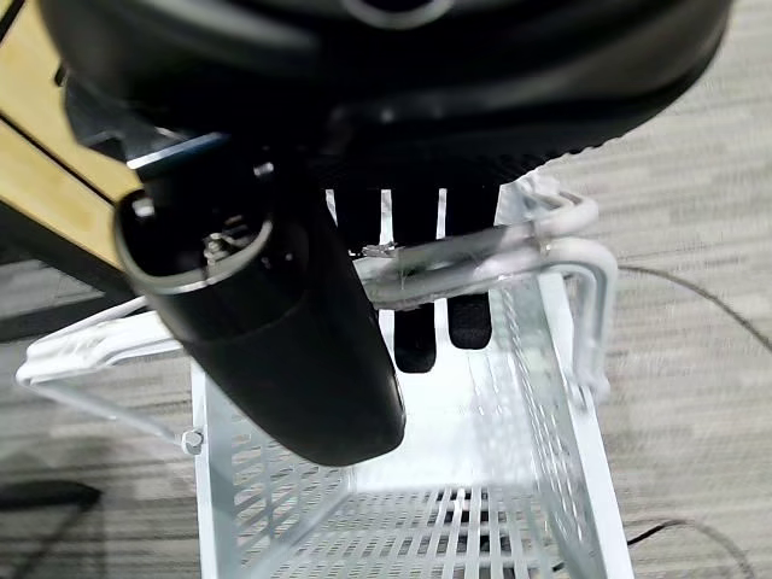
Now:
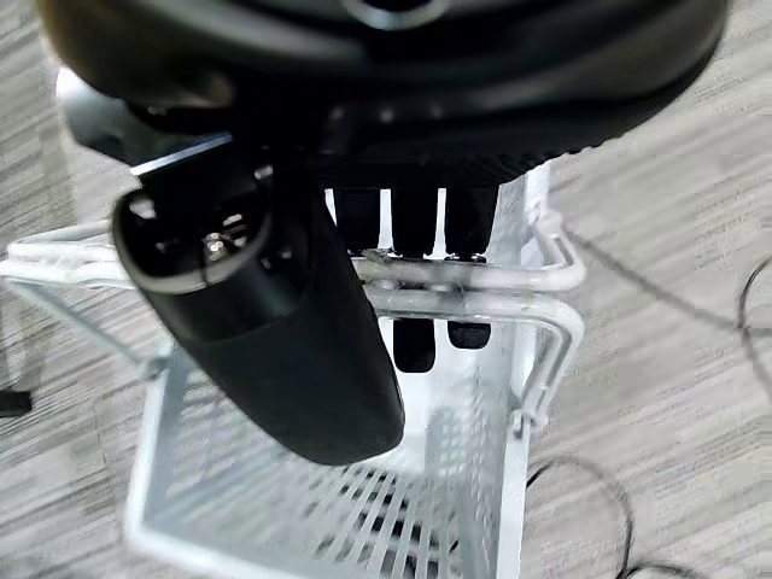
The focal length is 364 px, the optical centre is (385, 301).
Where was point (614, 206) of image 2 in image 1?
[749, 268]
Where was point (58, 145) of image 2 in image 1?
hidden
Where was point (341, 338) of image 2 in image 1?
on the gripper
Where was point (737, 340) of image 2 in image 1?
out of view
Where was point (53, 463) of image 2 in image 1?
[166, 405]
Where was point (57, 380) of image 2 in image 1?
hidden
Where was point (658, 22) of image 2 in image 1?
on the gripper
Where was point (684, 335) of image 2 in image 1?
out of view
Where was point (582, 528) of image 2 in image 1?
out of view
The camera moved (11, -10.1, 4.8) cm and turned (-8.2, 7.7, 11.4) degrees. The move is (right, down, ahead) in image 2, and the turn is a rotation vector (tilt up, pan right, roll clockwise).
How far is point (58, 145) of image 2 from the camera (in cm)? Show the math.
In image 1: hidden, so can't triangulate
Depth ≈ 81.4 cm
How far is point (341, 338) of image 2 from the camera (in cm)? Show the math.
In image 1: it moves with the camera, so can't triangulate
Depth ≈ 6.6 cm
